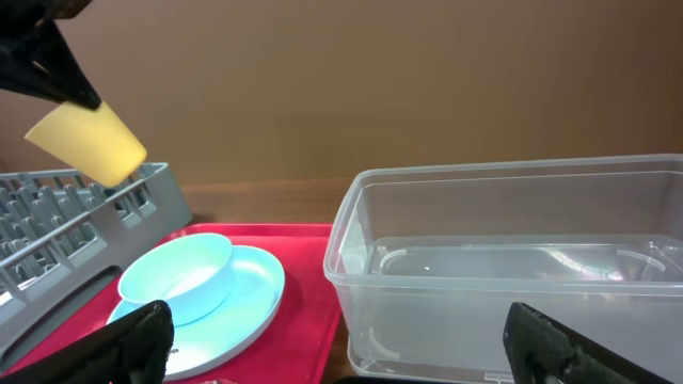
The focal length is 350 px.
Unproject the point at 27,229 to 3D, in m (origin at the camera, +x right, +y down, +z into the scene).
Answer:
(-0.502, 0.063, 0.553)

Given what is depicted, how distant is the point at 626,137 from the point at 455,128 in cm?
24.6

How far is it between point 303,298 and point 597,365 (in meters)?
0.324

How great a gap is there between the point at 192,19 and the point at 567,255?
2.059ft

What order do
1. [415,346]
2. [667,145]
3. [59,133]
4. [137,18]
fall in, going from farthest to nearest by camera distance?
[137,18], [667,145], [59,133], [415,346]

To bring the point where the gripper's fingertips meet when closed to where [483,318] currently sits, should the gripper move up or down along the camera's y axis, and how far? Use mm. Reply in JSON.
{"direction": "down", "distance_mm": 53}

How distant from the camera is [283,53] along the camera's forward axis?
0.562 metres

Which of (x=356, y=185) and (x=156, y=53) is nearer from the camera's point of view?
(x=356, y=185)

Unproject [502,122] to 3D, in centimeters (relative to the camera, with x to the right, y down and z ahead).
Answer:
(25.5, -10.7, 53.8)

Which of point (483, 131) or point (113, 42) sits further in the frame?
point (113, 42)

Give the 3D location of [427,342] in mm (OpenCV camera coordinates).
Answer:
(67, 115, 260)

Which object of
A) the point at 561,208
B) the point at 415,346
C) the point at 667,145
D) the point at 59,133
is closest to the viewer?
the point at 415,346

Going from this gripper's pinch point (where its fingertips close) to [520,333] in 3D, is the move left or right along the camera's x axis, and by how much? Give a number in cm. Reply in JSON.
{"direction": "right", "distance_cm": 4.6}

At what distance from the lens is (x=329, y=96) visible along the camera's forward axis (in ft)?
1.895

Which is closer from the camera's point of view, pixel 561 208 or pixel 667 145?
pixel 561 208

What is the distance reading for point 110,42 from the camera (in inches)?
24.34

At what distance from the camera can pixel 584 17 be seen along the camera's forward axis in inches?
17.92

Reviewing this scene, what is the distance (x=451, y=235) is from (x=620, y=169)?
0.169m

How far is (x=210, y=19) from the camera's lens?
0.560 metres

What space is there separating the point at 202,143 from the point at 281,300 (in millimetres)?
443

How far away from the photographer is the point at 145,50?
611mm

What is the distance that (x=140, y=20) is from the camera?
0.588 metres

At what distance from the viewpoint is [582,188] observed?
33.6 cm

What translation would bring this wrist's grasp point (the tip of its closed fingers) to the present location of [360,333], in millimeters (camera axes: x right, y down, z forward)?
(17, 77, 176)

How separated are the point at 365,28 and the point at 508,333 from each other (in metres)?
0.510

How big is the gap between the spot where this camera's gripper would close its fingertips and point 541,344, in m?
0.049

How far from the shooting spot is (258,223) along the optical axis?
53.0 centimetres
